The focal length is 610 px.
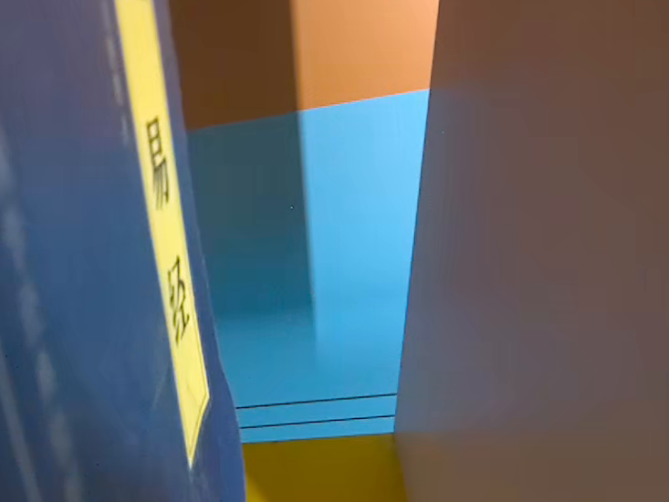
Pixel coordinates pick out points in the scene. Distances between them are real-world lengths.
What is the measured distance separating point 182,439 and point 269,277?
0.42m

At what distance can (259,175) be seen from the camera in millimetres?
462

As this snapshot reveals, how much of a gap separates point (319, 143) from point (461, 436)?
0.23 m

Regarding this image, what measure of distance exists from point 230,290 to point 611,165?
0.41 meters

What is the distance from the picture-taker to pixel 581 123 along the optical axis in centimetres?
16.6

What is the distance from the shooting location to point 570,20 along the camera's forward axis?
0.551 feet

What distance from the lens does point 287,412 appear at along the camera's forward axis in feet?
2.16

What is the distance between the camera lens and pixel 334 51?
412 millimetres

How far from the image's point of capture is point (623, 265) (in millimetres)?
150

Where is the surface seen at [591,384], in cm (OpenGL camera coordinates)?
(5.9, -3.1, -16.7)

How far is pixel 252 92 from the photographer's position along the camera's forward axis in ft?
1.38

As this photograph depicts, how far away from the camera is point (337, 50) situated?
1.353ft

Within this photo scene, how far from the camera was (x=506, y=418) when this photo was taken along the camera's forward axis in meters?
0.23

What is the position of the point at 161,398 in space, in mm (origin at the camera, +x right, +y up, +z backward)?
(-31, -24, -102)

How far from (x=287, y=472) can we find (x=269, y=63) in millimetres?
277

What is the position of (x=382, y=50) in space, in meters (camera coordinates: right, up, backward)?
(0.023, 0.114, -0.418)
